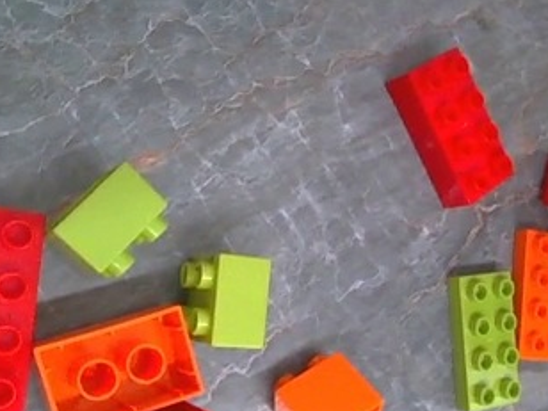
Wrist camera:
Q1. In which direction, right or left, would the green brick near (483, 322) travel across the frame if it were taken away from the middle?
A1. Right.

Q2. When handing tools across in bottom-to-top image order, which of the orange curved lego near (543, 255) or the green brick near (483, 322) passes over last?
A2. The orange curved lego.

